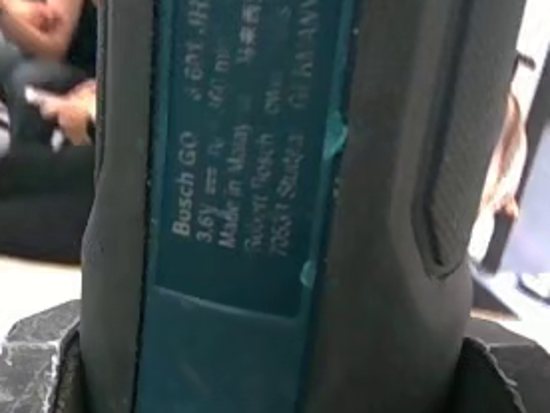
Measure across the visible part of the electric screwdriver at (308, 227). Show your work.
Actual size ≈ 3.2 cm
Edges: (92, 217), (470, 235)
Apparent size = √((470 − 92)² + (235 − 217)²) = 378 px
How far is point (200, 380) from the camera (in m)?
0.066
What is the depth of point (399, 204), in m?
0.060
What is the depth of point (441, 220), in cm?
6.2
